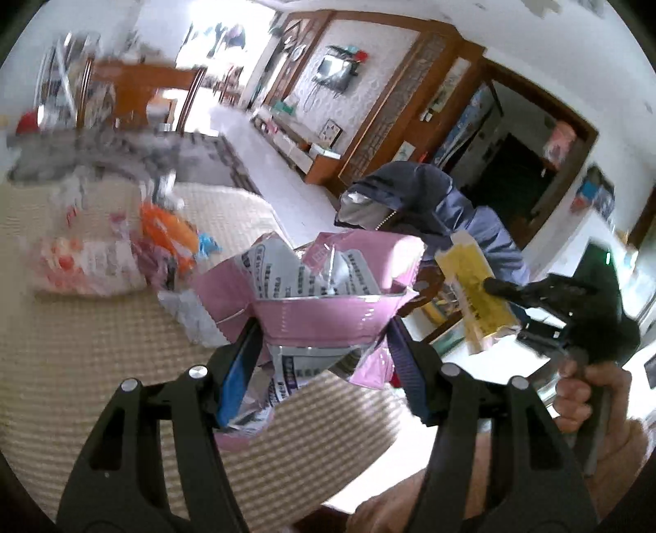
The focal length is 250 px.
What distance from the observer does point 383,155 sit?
240.6 centimetres

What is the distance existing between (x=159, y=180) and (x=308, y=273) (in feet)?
1.21

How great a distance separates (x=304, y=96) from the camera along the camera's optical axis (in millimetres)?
3248

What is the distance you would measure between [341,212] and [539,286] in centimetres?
77.9

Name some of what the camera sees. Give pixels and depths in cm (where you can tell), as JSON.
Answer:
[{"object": "dark blue jacket", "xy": [431, 205], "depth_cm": 64.4}, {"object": "beige woven mat", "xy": [103, 369]}]

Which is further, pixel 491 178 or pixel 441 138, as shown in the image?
pixel 491 178

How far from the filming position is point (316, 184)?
282.4 centimetres

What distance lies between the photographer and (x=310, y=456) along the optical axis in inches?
7.92

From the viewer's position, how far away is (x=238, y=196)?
48.3cm

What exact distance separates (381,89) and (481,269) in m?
2.89

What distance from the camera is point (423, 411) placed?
61mm

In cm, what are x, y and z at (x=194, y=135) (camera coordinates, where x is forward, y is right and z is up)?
(60.8, -39.1, 36.1)

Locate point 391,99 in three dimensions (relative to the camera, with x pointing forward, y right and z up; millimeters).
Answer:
(2225, 681, 1684)

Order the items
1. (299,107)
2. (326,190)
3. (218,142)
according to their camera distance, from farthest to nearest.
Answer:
(299,107) > (326,190) > (218,142)

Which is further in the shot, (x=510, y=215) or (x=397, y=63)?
(x=510, y=215)

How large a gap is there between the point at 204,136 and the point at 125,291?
0.60m

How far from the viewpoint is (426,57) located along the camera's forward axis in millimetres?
1837

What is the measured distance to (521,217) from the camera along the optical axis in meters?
2.82
